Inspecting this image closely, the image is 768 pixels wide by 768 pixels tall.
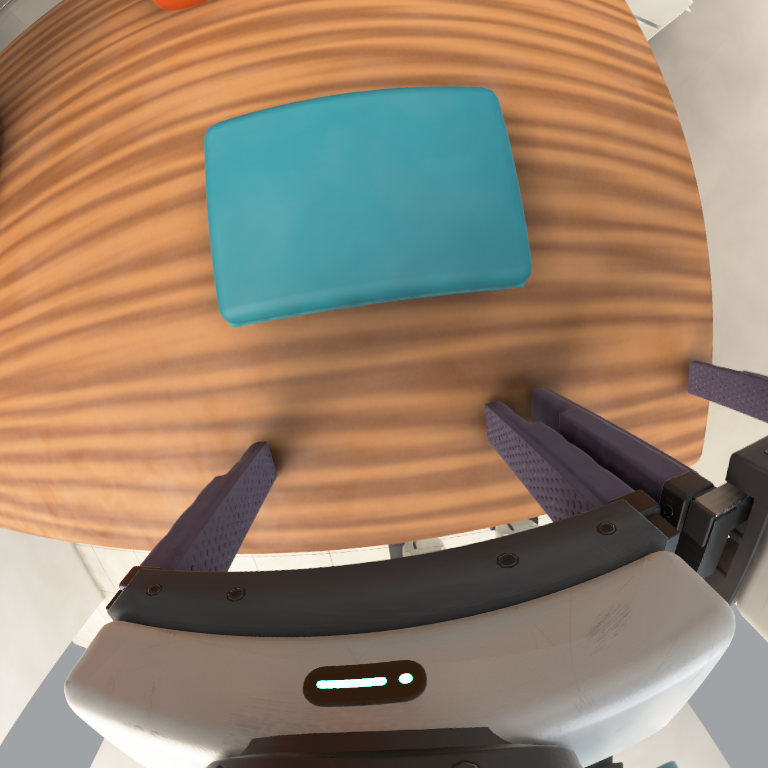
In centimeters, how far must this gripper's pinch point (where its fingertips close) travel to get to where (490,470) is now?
7.3

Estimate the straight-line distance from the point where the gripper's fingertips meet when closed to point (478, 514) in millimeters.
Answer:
85

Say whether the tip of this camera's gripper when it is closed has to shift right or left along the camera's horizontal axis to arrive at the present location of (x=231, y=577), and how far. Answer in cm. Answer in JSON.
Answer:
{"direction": "left", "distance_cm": 3.2}

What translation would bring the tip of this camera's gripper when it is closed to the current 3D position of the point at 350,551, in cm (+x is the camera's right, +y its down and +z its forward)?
(-11.5, 55.8, 96.3)

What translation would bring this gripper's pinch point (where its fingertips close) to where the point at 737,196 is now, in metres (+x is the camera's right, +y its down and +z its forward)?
(1.152, -0.643, 0.428)

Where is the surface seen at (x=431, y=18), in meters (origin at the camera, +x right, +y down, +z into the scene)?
(0.031, -0.241, 0.146)

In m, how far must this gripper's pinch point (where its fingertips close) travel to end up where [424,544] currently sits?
0.764

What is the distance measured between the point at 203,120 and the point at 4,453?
34.8 centimetres

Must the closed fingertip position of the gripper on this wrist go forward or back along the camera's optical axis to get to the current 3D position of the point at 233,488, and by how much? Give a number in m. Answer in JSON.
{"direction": "back", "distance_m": 0.059}

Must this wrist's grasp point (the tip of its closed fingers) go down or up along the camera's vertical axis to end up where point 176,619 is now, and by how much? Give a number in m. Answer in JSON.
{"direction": "down", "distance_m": 0.016}

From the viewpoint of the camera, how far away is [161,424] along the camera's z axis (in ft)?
0.655

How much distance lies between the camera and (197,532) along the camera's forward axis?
110 millimetres

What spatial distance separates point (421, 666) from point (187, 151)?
255mm

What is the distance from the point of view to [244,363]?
193mm

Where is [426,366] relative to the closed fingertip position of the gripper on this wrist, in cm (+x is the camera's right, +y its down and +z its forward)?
(2.7, -4.4, -0.9)

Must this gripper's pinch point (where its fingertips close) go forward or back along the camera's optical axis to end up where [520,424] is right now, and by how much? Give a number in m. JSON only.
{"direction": "back", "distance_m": 0.047}

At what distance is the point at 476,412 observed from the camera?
204 mm

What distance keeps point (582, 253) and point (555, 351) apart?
0.209 feet

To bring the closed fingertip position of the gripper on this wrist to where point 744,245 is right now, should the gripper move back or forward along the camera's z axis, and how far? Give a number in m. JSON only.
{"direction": "forward", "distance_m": 0.468}

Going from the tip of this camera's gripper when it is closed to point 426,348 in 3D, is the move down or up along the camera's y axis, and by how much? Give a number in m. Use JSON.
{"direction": "up", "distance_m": 0.053}
